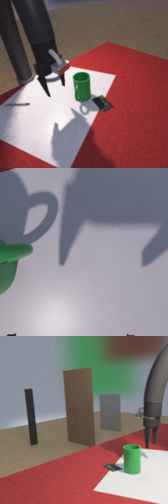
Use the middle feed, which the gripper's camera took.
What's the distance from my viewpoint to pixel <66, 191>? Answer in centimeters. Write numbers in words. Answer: twenty centimetres
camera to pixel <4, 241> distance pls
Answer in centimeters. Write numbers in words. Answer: twenty-one centimetres
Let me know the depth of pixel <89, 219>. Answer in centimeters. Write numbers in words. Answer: twenty centimetres
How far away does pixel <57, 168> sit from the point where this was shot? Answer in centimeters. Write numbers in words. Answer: twenty centimetres
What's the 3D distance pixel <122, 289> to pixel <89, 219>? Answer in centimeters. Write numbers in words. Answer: eight centimetres
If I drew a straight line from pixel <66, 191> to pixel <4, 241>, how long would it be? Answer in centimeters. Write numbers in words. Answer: eight centimetres
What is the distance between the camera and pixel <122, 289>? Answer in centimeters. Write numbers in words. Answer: twenty-one centimetres
